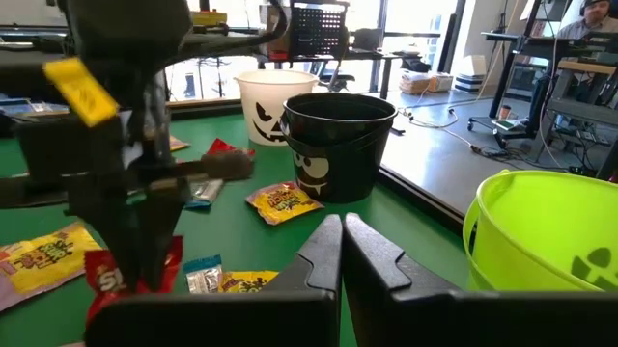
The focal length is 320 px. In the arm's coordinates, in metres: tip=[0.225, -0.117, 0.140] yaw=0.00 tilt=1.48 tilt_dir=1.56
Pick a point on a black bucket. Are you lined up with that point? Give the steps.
Black bucket: pixel (314, 120)
Spot straight below the gripper: below the picture
Gap right in the picture ≈ -0.009 m
Gap up in the picture ≈ 0.254 m
Picture right, in the arm's axes = (cos(yaw), sin(yaw)) = (cos(0.00), sin(0.00)) = (1.000, 0.000)
Picture up, in the arm's axes = (-sin(yaw), cos(yaw)) = (0.000, 1.000)
Move = gap right * picture right + gap up * picture up = -0.009 * (1.000, 0.000) + 0.254 * (0.000, 1.000) = (-0.009, 0.254) m
Target = tip + move = (0.225, -0.117) + (-0.009, 0.254) = (0.216, 0.137) m
Distance to move = sqrt((-0.009)^2 + 0.254^2) = 0.254 m
Lined up (within 0.02 m)? 0.254 >= 0.02, so no
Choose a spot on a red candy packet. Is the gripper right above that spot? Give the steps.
Red candy packet: pixel (103, 276)
Spot straight below the gripper: below the picture
Gap right in the picture ≈ -0.163 m
Gap up in the picture ≈ 0.089 m
Picture right, in the arm's axes = (cos(yaw), sin(yaw)) = (cos(0.00), sin(0.00)) = (1.000, 0.000)
Picture up, in the arm's axes = (-sin(yaw), cos(yaw)) = (0.000, 1.000)
Move = gap right * picture right + gap up * picture up = -0.163 * (1.000, 0.000) + 0.089 * (0.000, 1.000) = (-0.163, 0.089) m
Target = tip + move = (0.225, -0.117) + (-0.163, 0.089) = (0.062, -0.028) m
Distance to move = sqrt((-0.163)^2 + 0.089^2) = 0.186 m
Lined up (within 0.02 m)? 0.186 >= 0.02, so no
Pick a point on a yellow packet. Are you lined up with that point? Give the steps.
Yellow packet: pixel (247, 280)
Spot straight below the gripper: below the picture
Gap right in the picture ≈ -0.060 m
Gap up in the picture ≈ 0.115 m
Picture right, in the arm's axes = (cos(yaw), sin(yaw)) = (cos(0.00), sin(0.00)) = (1.000, 0.000)
Picture up, in the arm's axes = (-sin(yaw), cos(yaw)) = (0.000, 1.000)
Move = gap right * picture right + gap up * picture up = -0.060 * (1.000, 0.000) + 0.115 * (0.000, 1.000) = (-0.060, 0.115) m
Target = tip + move = (0.225, -0.117) + (-0.060, 0.115) = (0.165, -0.002) m
Distance to move = sqrt((-0.060)^2 + 0.115^2) = 0.130 m
Lined up (within 0.02 m)? 0.130 >= 0.02, so no
